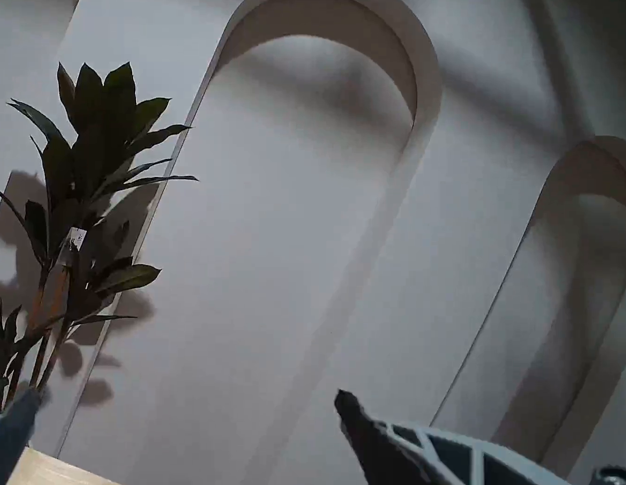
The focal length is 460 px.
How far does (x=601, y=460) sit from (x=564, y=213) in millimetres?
1115

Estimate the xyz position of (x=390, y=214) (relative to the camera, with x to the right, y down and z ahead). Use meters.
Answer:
(0.284, -0.103, 1.736)

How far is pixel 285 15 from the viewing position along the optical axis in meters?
1.742

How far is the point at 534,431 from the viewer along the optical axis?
2141mm

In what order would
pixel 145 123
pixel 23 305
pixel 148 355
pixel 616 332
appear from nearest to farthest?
pixel 145 123
pixel 23 305
pixel 148 355
pixel 616 332

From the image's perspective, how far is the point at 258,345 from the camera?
1794mm

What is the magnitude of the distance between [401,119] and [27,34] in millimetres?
1453

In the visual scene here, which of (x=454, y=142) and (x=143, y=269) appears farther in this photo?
(x=454, y=142)

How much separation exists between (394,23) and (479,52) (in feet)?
1.067

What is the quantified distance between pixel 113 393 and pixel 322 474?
0.896 m

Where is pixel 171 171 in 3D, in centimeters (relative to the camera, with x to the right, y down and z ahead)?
(-51.7, -28.1, 167.9)

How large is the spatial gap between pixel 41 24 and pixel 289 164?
3.506 ft

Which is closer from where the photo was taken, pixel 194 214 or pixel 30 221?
pixel 30 221

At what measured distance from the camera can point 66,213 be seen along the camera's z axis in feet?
3.919

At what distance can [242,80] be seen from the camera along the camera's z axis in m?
1.719

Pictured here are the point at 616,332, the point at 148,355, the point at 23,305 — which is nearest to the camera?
the point at 23,305

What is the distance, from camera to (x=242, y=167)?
174.0 centimetres

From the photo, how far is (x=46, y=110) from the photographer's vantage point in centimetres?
151.6

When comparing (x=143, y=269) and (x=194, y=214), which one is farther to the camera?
(x=194, y=214)

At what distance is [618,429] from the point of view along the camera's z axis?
201.7 cm

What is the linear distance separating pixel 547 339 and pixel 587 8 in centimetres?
138.1

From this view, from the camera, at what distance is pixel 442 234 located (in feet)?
5.704

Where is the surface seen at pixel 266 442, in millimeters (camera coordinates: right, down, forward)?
(-167, 824, 1815)
